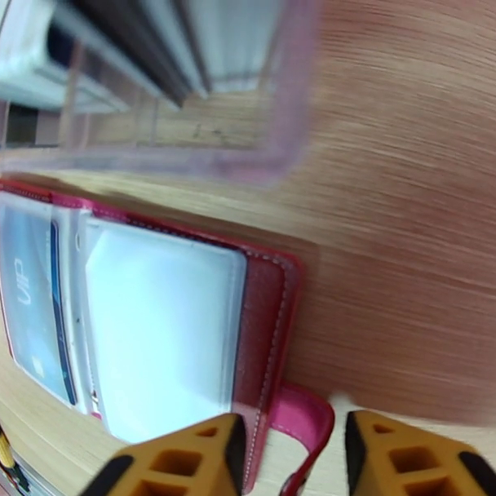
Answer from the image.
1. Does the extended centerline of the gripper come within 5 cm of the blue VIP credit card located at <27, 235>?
nope
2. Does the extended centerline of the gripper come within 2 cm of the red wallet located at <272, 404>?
yep
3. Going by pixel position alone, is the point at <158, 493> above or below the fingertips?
below
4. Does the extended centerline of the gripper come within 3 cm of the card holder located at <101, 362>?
nope
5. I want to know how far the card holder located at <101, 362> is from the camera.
about 11.1 cm
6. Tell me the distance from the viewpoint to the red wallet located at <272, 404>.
about 10.1 cm
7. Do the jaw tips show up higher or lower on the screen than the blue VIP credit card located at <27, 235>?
lower
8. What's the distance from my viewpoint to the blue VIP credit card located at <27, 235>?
about 10.6 cm
